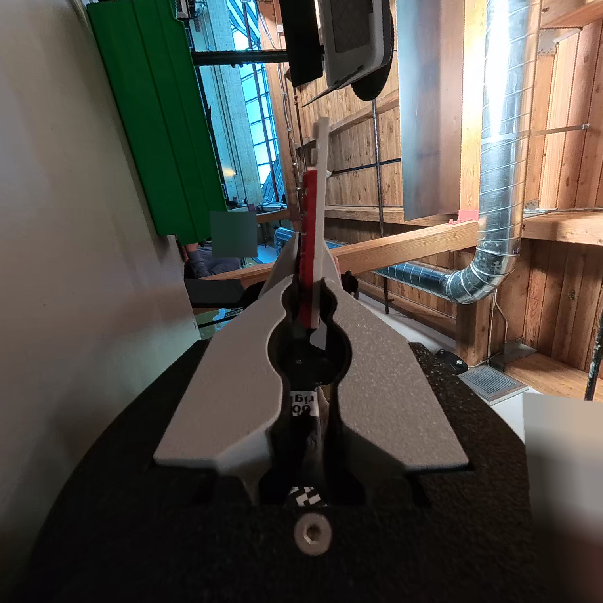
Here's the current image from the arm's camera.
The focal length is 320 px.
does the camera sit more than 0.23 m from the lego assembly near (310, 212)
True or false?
false
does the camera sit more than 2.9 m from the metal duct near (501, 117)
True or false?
false
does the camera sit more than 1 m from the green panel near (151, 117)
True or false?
false
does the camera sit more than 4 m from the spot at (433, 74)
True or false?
false
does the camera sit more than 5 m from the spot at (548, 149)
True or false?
false
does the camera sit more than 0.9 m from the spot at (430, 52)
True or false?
true
